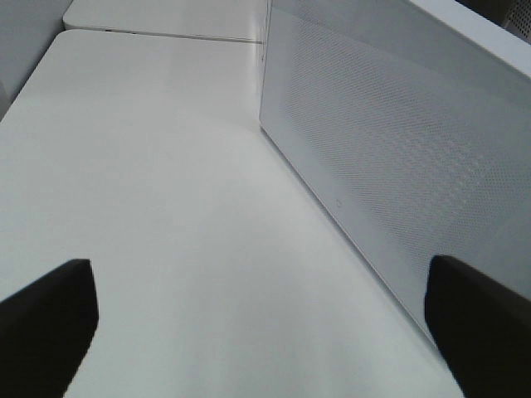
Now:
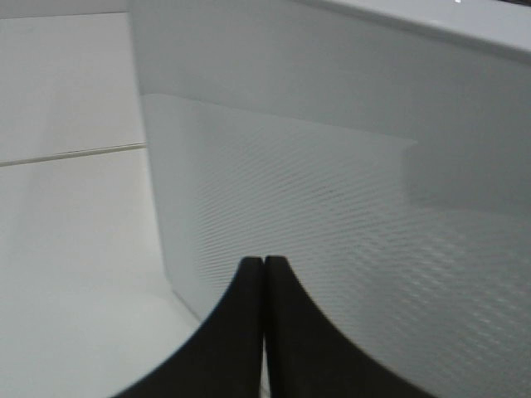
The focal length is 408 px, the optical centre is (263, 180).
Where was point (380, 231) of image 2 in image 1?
[366, 67]
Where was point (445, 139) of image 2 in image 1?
[394, 22]
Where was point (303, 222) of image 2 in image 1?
[334, 66]
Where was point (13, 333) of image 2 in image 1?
[157, 123]
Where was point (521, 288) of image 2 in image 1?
[408, 86]
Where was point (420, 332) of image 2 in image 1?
[373, 116]
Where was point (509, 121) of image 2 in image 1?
[413, 15]
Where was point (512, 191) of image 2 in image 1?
[410, 44]
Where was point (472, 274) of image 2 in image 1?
[394, 83]
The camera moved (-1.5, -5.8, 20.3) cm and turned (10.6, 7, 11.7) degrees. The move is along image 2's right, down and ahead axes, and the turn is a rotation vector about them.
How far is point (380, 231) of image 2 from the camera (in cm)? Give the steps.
Same point in image 1: (366, 67)
Lens distortion: small
Without the rotation = (366, 67) rotated by (-10.6, -7, -11.7) degrees = (296, 134)
Shift in y = 134 − 231 = -97 px
Pixels from centre = 134 − 180 = -46 px
Depth = (focal length × move down − pixels from centre × move ahead) / shift = (408 × (-5.8) − (-46) × 20.3) / (-97) = (-2366.4 − (-933.8)) / (-97) = -1432.6 / (-97) = 14.8 cm
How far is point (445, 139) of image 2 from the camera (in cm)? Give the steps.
Same point in image 1: (394, 22)
Lens distortion: small
Without the rotation = (394, 22) rotated by (-10.6, -7, -11.7) degrees = (311, 90)
Shift in x = 311 − 445 = -134 px
Pixels from centre = 311 − 263 = 48 px
Depth = (focal length × move right − pixels from centre × move ahead) / shift = (408 × (-1.5) − 48 × 20.3) / (-134) = (-612 − 974.4) / (-134) = -1586.4 / (-134) = 11.8 cm
